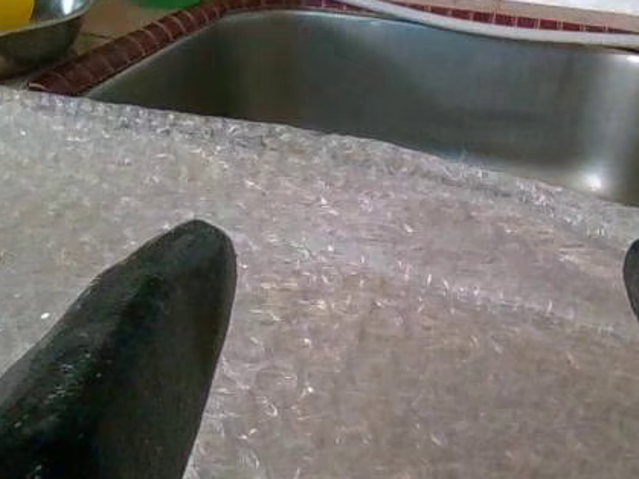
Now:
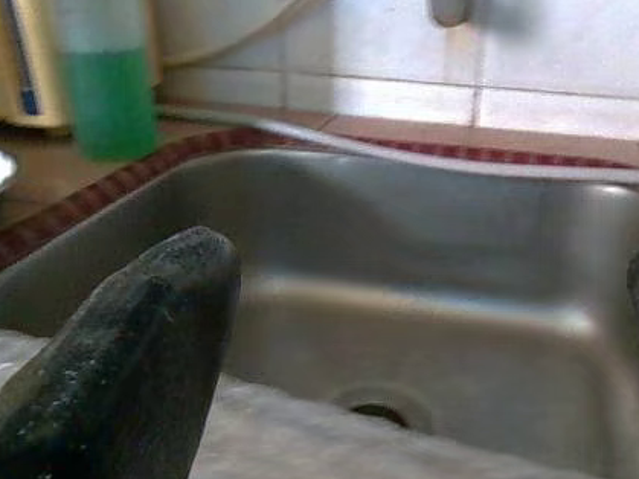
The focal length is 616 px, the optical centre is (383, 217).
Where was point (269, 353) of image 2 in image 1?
hidden
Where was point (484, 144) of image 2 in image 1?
[512, 12]
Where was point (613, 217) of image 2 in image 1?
[632, 83]
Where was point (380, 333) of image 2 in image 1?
hidden
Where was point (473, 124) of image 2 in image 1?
out of view
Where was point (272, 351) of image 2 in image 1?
hidden
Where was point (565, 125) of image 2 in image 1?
[587, 0]
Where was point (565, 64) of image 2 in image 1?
out of view
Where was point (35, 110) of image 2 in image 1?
out of view
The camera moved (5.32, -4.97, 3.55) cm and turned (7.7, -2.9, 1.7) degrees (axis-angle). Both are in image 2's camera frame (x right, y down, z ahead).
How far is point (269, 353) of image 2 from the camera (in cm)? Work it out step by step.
In image 1: hidden, so can't triangulate
Depth: about 51.2 cm
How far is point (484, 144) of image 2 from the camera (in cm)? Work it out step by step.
In image 1: (512, 12)
Lens distortion: small
Corrected for the turn = (512, 12) rotated by (-7.7, 2.9, -1.7) degrees = (535, 95)
Parallax in x = 535 - 484 = 51 px
Pixels from centre = 535 - 383 = 152 px
Depth = (focal length * move right - pixels from centre * move ahead) / parallax = (616 * 5.32 - 152 * 3.55) / 51 = (3277.12 - 539.6) / 51 = 2737.52 / 51 = 53.7 cm
